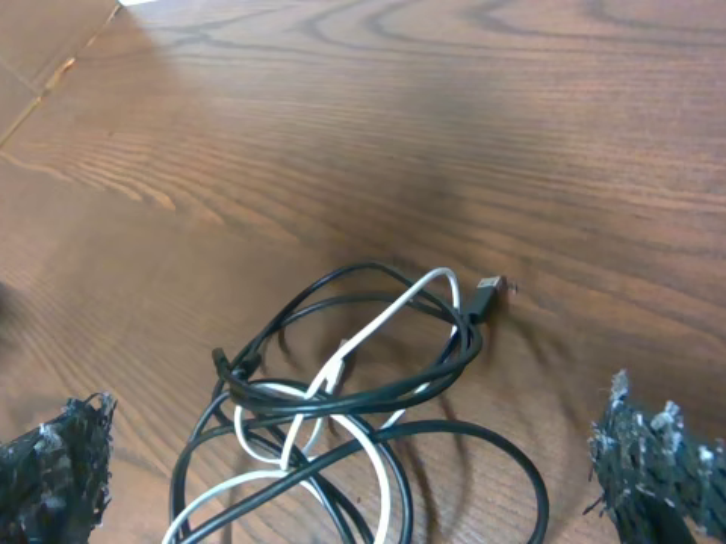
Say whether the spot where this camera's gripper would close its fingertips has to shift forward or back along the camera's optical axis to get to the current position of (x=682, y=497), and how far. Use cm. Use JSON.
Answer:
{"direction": "back", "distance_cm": 2.0}

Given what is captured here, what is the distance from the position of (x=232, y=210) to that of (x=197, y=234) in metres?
0.038

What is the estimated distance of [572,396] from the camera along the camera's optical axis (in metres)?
0.240

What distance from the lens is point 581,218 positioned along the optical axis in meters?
0.285

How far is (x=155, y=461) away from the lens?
0.321m

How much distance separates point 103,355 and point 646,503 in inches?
16.07

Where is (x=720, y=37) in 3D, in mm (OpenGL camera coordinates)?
(219, 144, -307)

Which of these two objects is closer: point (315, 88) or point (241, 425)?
point (241, 425)

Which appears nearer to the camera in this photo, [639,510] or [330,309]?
[639,510]

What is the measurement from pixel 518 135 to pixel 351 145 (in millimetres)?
131

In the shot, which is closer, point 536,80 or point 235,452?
point 235,452

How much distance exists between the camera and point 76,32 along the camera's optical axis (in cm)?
80.0

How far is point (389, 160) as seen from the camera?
371 millimetres

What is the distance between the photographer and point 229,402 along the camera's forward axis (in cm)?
32.2

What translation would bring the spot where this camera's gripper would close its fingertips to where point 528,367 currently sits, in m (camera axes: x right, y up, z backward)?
(0.089, -0.015, -0.160)

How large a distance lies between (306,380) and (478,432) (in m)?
0.110

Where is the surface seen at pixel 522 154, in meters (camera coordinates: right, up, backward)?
(0.103, 0.076, -0.323)

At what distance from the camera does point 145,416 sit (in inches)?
13.54

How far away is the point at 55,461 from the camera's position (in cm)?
7.7

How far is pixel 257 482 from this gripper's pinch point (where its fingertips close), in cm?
21.7

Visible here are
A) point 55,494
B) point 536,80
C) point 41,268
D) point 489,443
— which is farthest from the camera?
point 41,268

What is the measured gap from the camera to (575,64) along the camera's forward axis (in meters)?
0.344

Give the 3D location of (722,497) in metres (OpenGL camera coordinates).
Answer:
(0.048, -0.030, -0.067)

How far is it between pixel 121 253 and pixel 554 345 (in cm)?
39.0

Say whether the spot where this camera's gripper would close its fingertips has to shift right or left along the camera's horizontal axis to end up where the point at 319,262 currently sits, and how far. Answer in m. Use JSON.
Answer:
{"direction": "left", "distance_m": 0.026}

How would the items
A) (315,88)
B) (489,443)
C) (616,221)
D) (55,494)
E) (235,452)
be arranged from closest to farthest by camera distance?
(55,494) → (489,443) → (616,221) → (235,452) → (315,88)

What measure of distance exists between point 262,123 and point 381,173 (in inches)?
6.49
